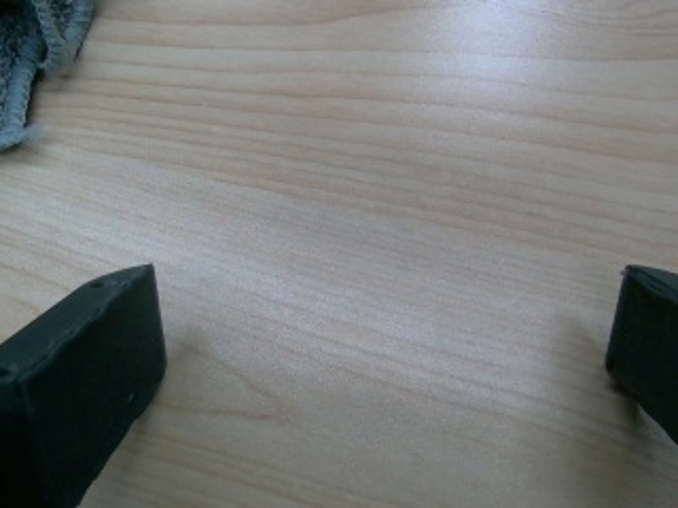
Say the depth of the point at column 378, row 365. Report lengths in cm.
9.7 centimeters
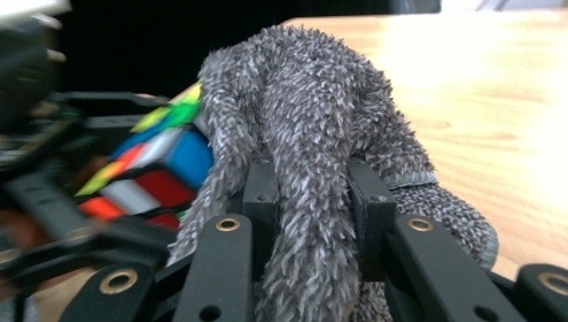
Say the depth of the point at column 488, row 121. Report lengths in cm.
25.6 centimeters
